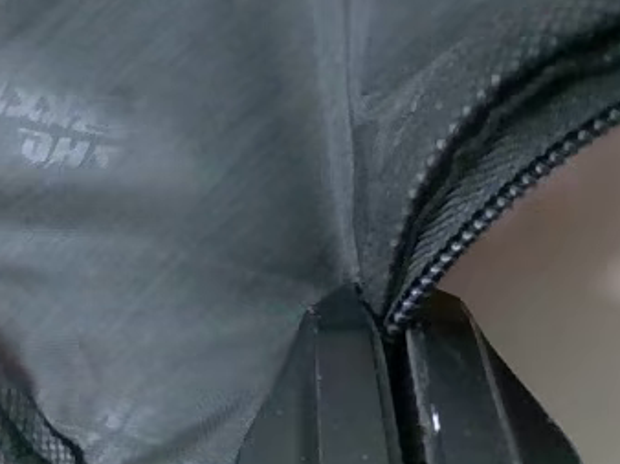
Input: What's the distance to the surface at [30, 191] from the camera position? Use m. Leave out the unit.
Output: 0.124
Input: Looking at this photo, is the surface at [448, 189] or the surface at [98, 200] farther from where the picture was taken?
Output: surface at [98, 200]
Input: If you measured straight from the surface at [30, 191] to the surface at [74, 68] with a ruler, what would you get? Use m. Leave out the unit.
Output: 0.023
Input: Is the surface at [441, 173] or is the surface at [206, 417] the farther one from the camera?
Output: surface at [206, 417]
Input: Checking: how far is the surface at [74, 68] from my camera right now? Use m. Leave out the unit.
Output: 0.127
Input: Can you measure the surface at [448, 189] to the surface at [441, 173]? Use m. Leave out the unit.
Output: 0.002
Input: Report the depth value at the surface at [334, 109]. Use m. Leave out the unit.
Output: 0.111
